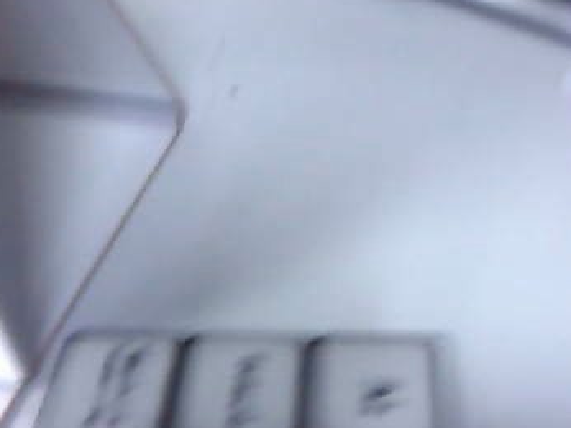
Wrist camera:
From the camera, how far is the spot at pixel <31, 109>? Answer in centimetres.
about 25.0 centimetres
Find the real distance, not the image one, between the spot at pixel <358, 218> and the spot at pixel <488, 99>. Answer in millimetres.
about 61 millimetres
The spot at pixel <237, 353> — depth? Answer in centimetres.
about 10.9 centimetres
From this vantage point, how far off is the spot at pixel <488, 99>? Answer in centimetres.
about 22.5 centimetres
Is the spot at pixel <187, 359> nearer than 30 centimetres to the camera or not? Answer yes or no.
yes
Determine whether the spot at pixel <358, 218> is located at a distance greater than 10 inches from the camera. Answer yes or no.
no
